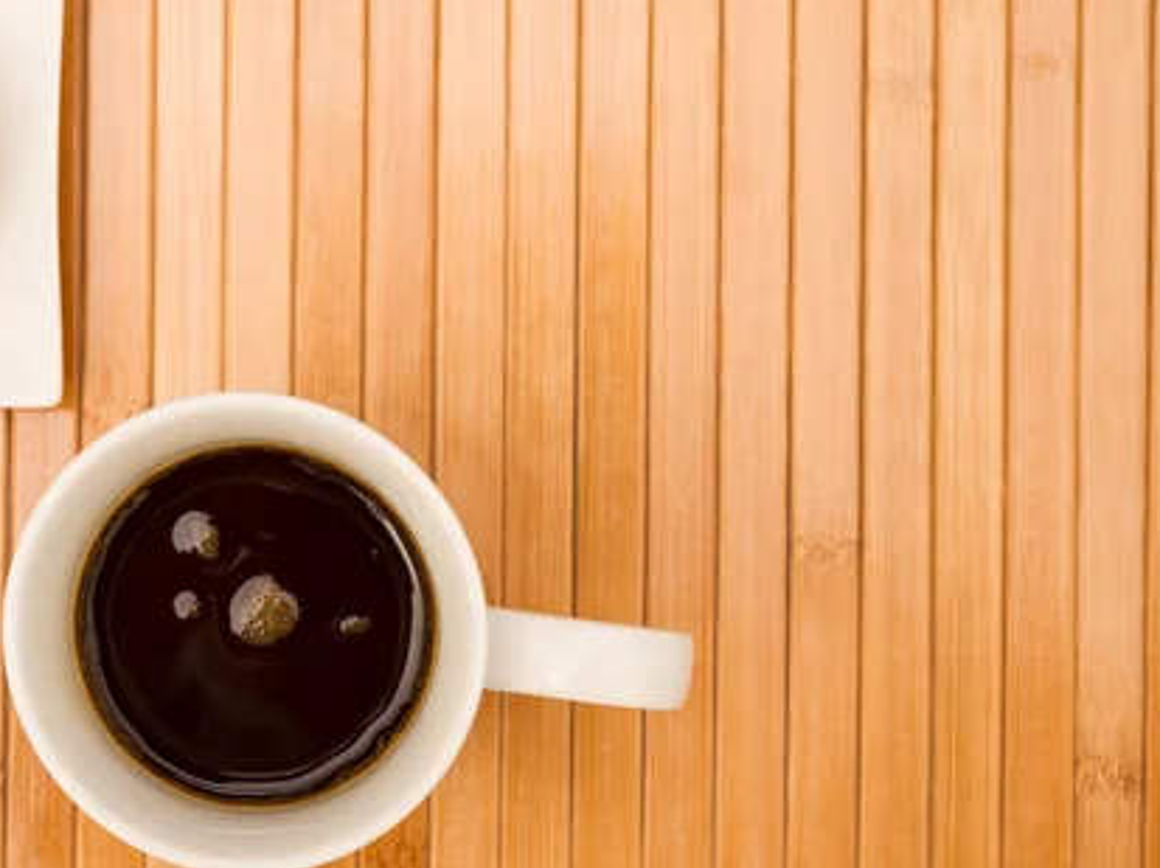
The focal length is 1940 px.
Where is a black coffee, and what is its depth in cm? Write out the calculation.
Pixel: (254, 625)
Opposite edges: (124, 501), (386, 748)
Apparent span = √((386 − 124)² + (748 − 501)²) = 360 px
Actual span ≈ 6.7 cm
Distance = focal length × actual span / apparent span = 1940 × 6.7 / 360 = 36.1 cm
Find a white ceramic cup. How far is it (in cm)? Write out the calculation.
Pixel: (419, 742)
Opposite edges: (4, 625), (689, 675)
Apparent span = √((689 − 4)² + (675 − 625)²) = 687 px
Actual span ≈ 11.9 cm
Distance = focal length × actual span / apparent span = 1940 × 11.9 / 687 = 33.6 cm
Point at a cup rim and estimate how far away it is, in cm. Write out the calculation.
Pixel: (447, 599)
Opposite edges: (15, 560), (476, 712)
Apparent span = √((476 − 15)² + (712 − 560)²) = 485 px
Actual span ≈ 8.3 cm
Distance = focal length × actual span / apparent span = 1940 × 8.3 / 485 = 33.2 cm
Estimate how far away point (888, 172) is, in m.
0.412
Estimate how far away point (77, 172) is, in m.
0.407
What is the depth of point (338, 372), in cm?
40.6
